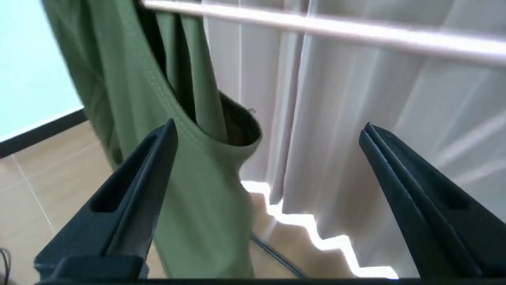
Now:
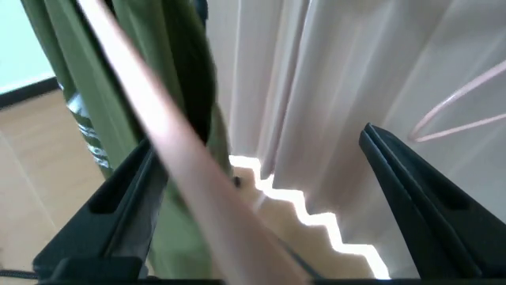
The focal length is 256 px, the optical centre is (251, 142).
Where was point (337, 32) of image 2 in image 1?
[333, 63]
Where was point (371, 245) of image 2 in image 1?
[389, 267]
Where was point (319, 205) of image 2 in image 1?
[332, 229]
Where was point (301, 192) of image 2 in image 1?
[312, 216]
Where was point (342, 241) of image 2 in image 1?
[359, 263]
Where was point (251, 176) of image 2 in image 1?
[262, 202]
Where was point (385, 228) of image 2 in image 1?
[402, 250]
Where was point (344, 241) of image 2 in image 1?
[361, 264]
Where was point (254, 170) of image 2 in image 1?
[265, 195]
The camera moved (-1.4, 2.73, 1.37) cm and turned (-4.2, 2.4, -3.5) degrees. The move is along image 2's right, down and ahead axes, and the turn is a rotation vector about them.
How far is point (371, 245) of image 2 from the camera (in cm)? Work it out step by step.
Match in image 1: (389, 267)
Lens distortion: small
Corrected for the turn = (389, 267) rotated by (4.2, -2.4, 3.5) degrees = (364, 250)
Shift in x = 364 - 371 = -7 px, too small to triangulate
Depth by eye ≈ 88.8 cm
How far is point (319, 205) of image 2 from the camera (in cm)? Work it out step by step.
Match in image 1: (332, 229)
Lens distortion: small
Corrected for the turn = (332, 229) rotated by (4.2, -2.4, 3.5) degrees = (314, 212)
Shift in y = 212 - 205 = 7 px, too small to triangulate
Depth by eye ≈ 95.3 cm
